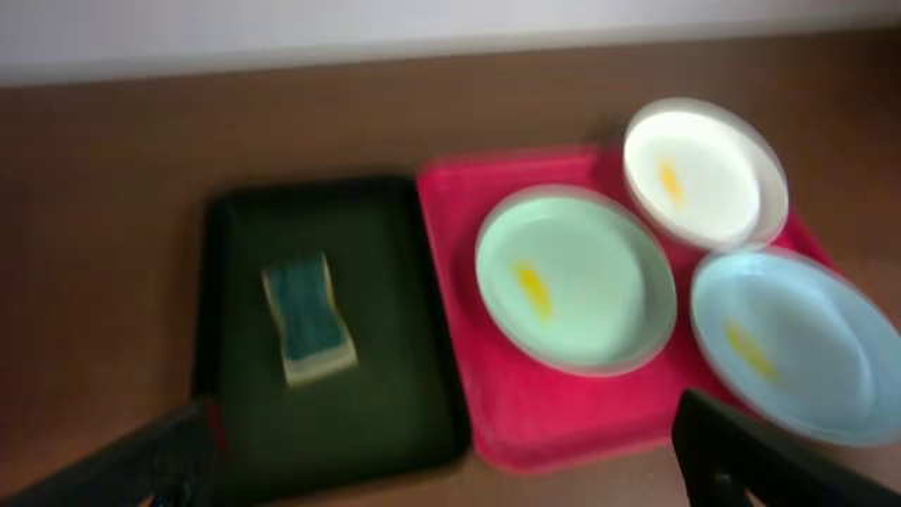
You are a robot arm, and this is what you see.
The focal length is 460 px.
Q1. how wide the sponge is?
(A) 100 millimeters
(B) 48 millimeters
A1. B

Q2. Actual length of the sponge, please.
(A) 99 millimeters
(B) 201 millimeters
(C) 141 millimeters
A2. A

Q3. How far does the sponge lie from the point of view of this shot?
(A) 536 millimeters
(B) 349 millimeters
A3. B

Q4. please estimate depth for the red tray @ (x=558, y=420)
(A) 1313 millimeters
(B) 366 millimeters
(C) 194 millimeters
(D) 694 millimeters
A4. B

